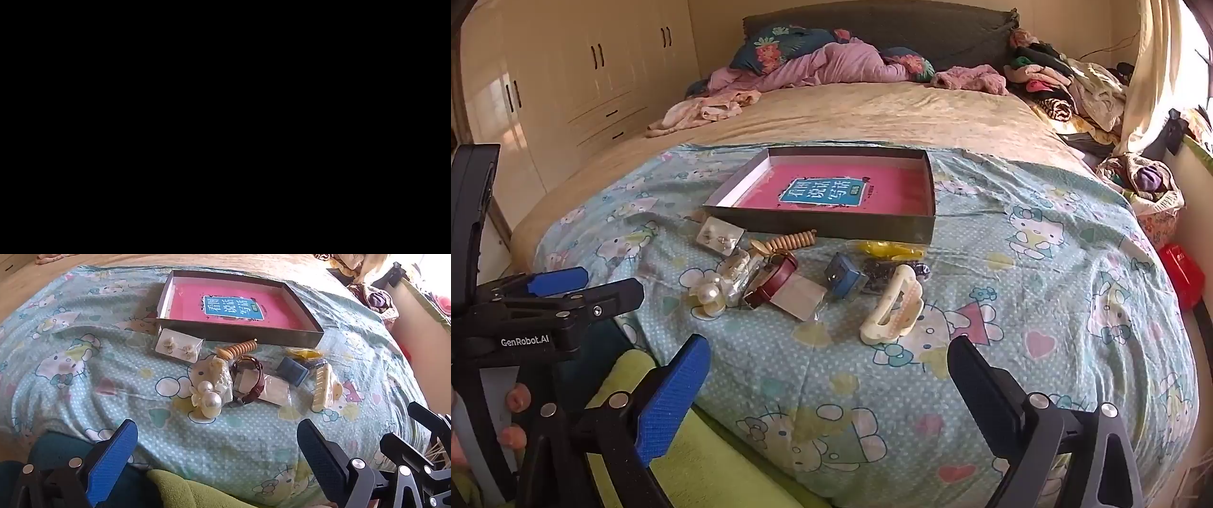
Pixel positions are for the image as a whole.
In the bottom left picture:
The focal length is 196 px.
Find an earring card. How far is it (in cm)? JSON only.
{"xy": [178, 346], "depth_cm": 28.4}
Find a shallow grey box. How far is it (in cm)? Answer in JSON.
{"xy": [242, 332], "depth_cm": 31.0}
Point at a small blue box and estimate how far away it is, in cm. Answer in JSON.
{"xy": [292, 370], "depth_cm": 27.8}
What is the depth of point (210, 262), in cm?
60.7
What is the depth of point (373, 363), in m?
0.358
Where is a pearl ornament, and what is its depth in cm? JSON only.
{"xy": [206, 398], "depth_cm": 23.0}
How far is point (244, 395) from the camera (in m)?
0.246
